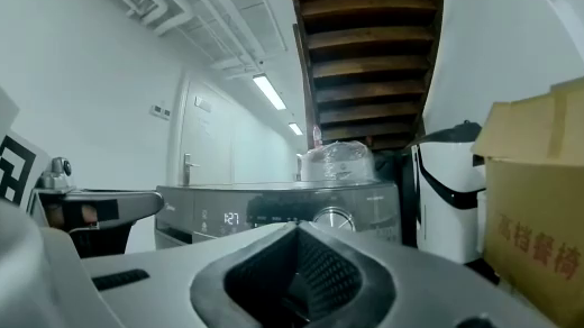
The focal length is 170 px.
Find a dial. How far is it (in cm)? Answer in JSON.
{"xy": [334, 217], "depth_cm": 22.4}
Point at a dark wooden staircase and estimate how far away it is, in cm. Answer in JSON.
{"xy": [364, 26], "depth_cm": 125.1}
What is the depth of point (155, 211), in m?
0.141
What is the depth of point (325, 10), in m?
1.103
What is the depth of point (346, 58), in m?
1.465
